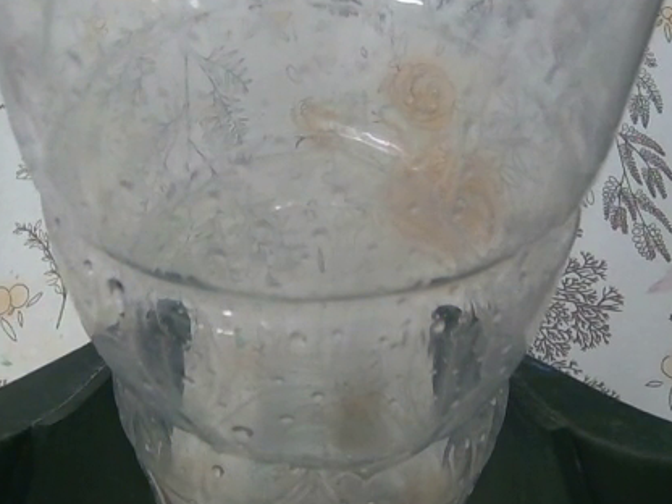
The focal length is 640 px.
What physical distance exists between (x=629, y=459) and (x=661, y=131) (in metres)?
0.198

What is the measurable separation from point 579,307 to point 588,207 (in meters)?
0.035

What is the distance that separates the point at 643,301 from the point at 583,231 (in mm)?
30

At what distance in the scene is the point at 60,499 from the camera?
0.265ft

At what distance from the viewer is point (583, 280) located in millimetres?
215

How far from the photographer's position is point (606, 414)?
83 millimetres

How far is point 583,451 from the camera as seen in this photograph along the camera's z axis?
6.8 cm

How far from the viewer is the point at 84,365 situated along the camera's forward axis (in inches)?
3.89

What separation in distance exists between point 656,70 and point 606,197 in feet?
0.176

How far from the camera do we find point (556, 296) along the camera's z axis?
0.702 ft

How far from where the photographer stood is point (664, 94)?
229mm

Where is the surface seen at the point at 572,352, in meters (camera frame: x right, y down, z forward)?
(0.077, 0.033, 0.210)

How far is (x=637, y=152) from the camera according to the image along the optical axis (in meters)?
0.224

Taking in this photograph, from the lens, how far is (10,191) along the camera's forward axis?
0.235 metres

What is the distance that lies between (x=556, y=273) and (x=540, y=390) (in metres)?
0.137

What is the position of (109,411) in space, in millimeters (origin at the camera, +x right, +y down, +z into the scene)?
(-36, 25, 99)

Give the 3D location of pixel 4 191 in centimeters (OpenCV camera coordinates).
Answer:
(-12.6, -2.3, 23.5)
